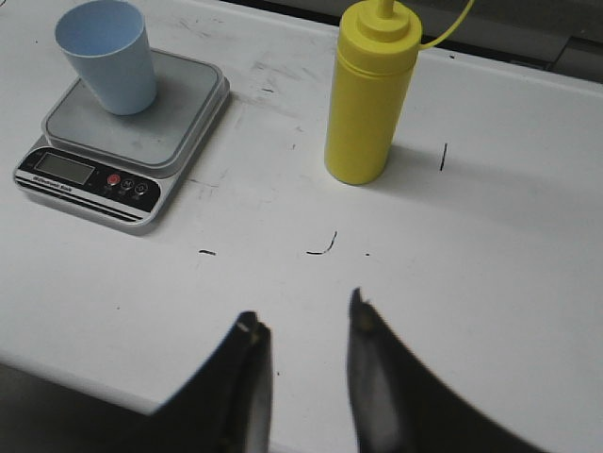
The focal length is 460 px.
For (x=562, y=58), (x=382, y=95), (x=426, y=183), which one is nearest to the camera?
(x=382, y=95)

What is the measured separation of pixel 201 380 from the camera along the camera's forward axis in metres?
0.08

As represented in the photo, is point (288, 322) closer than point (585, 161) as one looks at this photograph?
Yes

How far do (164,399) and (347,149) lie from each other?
25.6 centimetres

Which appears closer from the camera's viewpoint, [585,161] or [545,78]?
[585,161]

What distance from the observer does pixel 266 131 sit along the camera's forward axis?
500mm

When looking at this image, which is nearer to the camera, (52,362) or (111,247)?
(52,362)

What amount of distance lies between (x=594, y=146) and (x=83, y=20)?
0.53 meters

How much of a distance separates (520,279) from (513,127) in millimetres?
184

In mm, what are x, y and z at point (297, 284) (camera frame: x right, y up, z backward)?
(-1, -61, -411)

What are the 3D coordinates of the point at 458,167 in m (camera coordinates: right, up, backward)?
(0.165, 0.050, -0.482)

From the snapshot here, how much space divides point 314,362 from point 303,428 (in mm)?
49

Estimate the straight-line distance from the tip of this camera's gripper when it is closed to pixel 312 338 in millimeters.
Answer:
279

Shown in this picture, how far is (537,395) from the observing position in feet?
1.20

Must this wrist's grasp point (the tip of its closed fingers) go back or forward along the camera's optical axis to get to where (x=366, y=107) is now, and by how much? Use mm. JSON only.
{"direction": "forward", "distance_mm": 248}

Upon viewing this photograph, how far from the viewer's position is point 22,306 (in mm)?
395

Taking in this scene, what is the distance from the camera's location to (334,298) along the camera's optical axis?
0.41 m

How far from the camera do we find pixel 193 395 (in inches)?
2.97

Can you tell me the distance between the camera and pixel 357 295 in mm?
407

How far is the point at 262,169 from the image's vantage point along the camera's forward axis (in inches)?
18.67

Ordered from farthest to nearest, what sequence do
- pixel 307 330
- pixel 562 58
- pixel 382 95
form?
pixel 562 58
pixel 307 330
pixel 382 95

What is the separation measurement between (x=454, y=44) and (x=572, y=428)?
430mm

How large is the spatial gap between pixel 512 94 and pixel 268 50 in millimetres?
291

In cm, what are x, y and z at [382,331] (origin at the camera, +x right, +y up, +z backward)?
(1.7, -2.4, -9.6)

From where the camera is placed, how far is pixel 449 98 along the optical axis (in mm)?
532

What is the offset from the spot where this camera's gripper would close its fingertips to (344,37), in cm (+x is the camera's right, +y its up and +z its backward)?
(3.0, 15.9, -21.5)

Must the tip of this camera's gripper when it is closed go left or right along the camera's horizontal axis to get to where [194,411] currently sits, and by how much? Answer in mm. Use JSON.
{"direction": "left", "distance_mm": 19}
